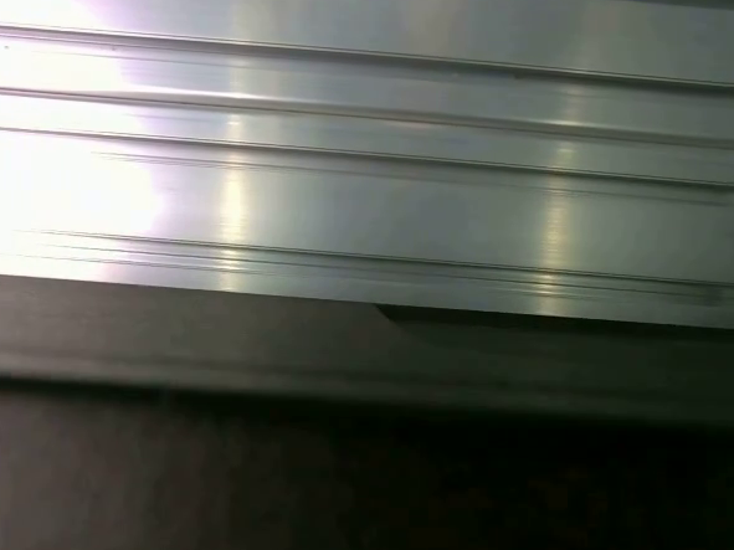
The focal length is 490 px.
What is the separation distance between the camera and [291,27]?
0.19 m

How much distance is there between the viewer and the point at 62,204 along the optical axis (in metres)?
0.20

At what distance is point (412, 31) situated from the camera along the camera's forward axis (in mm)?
189

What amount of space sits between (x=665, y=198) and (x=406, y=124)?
0.11m

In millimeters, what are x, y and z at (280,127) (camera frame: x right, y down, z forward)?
(-34, -57, 190)

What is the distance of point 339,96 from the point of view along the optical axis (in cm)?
18.9

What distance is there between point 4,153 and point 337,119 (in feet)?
0.44

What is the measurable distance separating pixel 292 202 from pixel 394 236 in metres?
0.04

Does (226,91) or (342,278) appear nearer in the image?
(226,91)

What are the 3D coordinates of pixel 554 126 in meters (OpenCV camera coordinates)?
(0.073, -0.058, 0.189)

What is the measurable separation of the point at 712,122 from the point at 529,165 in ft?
0.24

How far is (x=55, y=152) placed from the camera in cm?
19.4

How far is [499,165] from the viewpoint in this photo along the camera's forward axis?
0.19 meters

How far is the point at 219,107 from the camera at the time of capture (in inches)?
7.45

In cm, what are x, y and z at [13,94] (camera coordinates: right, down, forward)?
(-13.8, -7.0, 19.0)

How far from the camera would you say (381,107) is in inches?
7.44

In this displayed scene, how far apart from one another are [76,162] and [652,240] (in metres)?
0.24

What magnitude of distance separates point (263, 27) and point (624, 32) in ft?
0.46

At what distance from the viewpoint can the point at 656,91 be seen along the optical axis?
0.618ft
